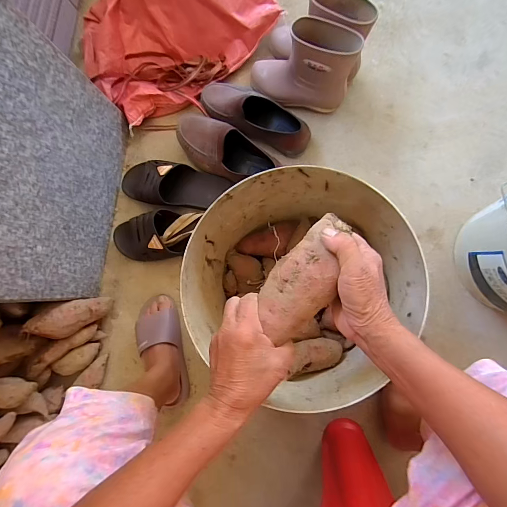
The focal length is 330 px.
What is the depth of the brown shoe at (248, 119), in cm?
72.6
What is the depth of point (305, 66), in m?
0.629
